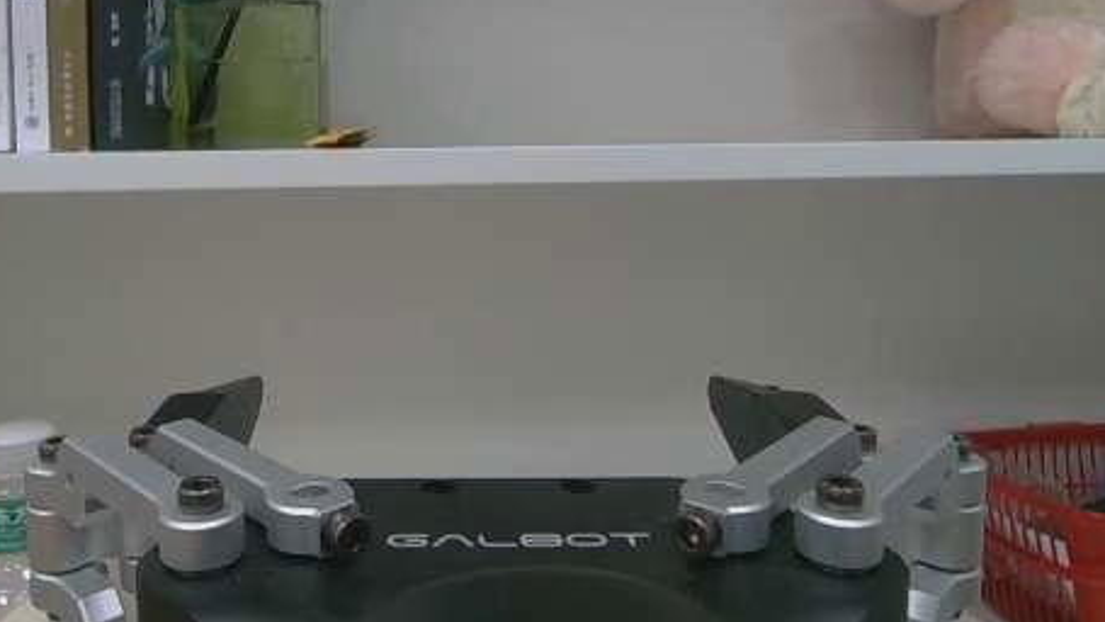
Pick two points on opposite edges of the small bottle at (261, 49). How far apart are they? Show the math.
Real size: about 8.3 cm
Opposite edges: (178, 49), (319, 49)
Apparent size = 319 - 178 = 141 px
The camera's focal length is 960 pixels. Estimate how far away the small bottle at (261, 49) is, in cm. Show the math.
Depth = focal length * real size / apparent size = 960 * 8.3 / 141 = 56.5 cm
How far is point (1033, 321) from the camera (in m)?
0.757
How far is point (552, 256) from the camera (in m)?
0.715
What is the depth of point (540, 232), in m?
0.714
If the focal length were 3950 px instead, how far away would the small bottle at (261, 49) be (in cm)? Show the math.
Depth = focal length * real size / apparent size = 3950 * 8.3 / 141 = 232.5 cm
